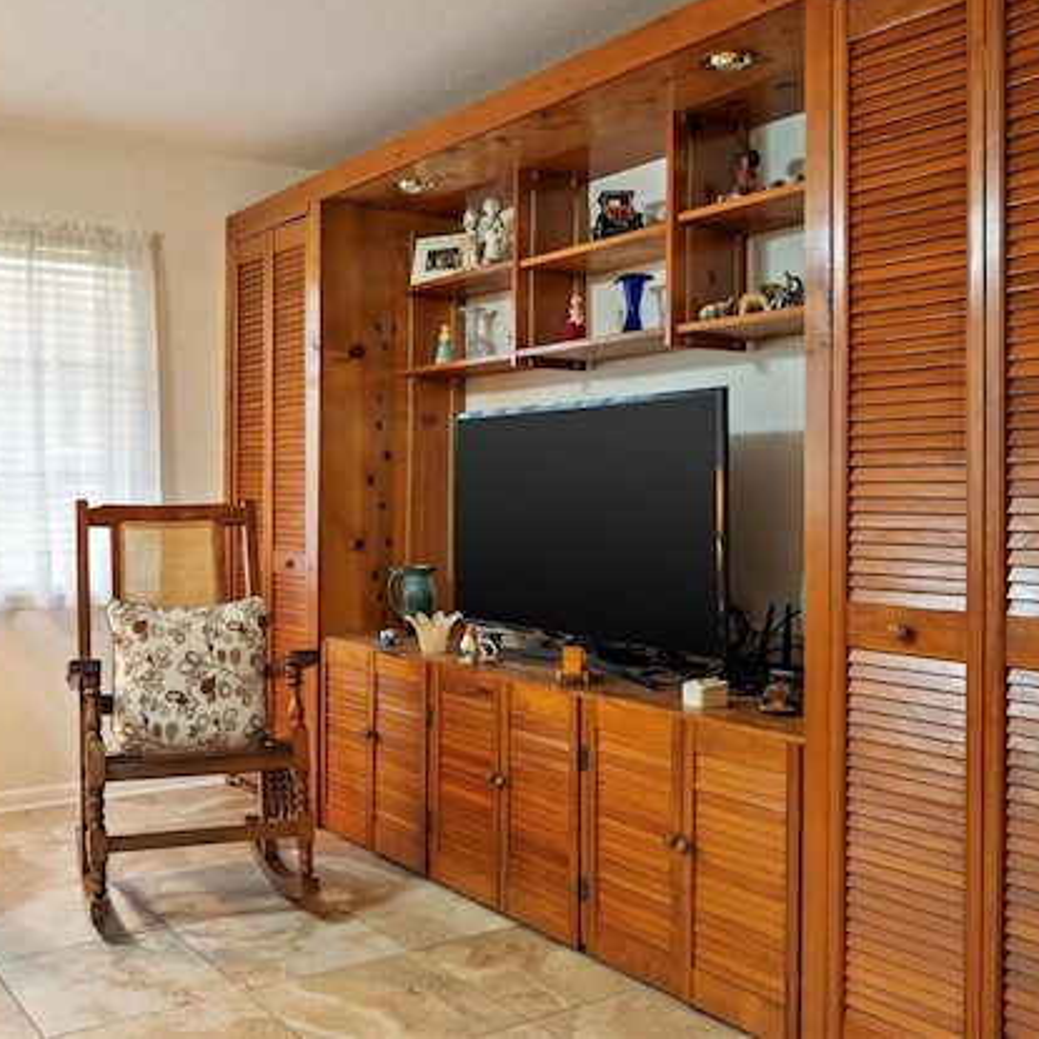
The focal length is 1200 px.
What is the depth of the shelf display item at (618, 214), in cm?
324.5
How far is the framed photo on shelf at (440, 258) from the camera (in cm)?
394.1
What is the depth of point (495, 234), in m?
3.663
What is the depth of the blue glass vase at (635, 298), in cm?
325.2
